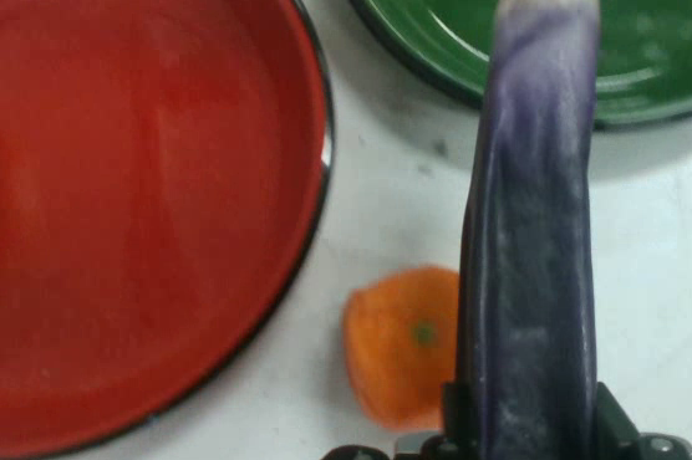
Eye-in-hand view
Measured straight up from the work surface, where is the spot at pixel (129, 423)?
3.8 centimetres
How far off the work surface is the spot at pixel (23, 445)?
3.9 centimetres
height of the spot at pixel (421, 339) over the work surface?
4.9 centimetres
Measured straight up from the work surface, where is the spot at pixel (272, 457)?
0.0 centimetres
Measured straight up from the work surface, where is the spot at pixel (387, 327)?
4.8 centimetres
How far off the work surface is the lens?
30.1 centimetres
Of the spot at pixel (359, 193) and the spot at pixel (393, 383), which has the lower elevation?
the spot at pixel (359, 193)
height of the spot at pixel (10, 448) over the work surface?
4.0 centimetres
